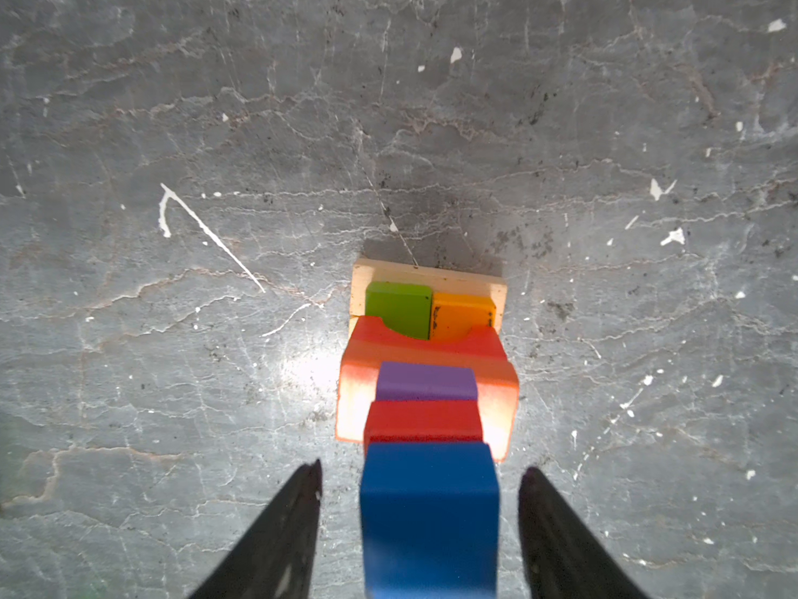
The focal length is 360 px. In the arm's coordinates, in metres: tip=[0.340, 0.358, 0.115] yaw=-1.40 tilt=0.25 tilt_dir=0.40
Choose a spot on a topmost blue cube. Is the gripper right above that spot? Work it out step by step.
Topmost blue cube: at (428, 512)
Spot straight below the gripper: (414, 484)
Error right in the image ≈ 0.004 m
Error up in the image ≈ 0.008 m, ignoring height (the point only appears below the landing spot because of the viewpoint)
Image right, in the arm's axes = (cos(yaw), sin(yaw)) = (cos(-1.40), sin(-1.40)) = (0.170, -0.985)
Image up, in the arm's axes = (-sin(yaw), cos(yaw)) = (0.985, 0.170)
Move = error right × image right + error up × image up = 0.004 × (0.170, -0.985) + 0.008 × (0.985, 0.170) = (0.009, -0.003) m
Goal = tip + move = (0.340, 0.358) + (0.009, -0.003) = (0.349, 0.355) m
Distance to move = √(0.009² + (-0.003)²) = 0.009 m
Lined up (within 0.02 m)? 0.009 < 0.02, so yes
